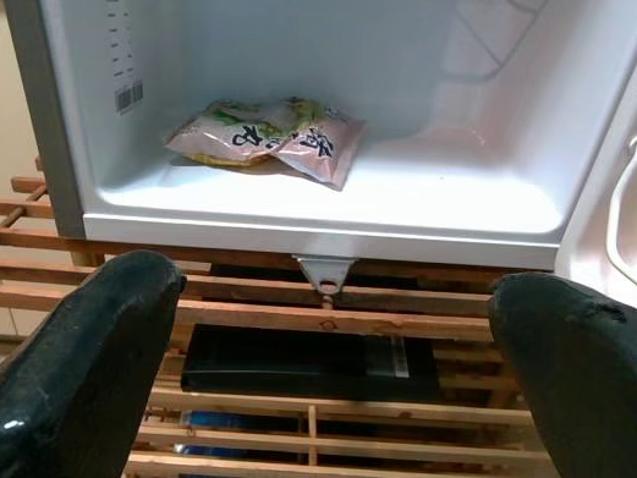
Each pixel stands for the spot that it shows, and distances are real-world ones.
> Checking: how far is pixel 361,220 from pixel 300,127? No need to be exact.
4in
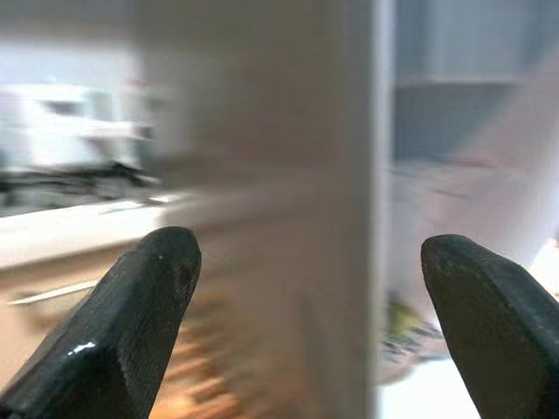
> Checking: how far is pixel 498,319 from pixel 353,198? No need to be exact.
4in
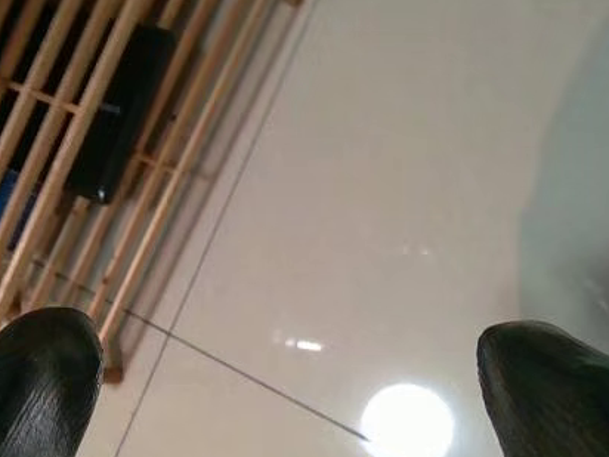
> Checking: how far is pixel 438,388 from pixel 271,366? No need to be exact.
8in
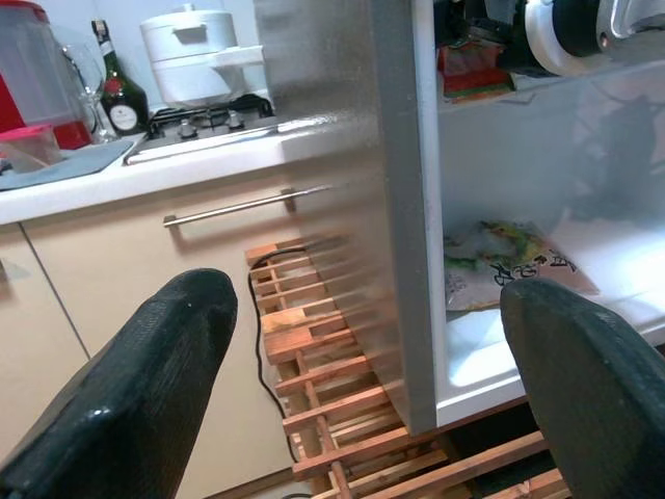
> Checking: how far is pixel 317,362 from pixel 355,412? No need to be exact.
3in
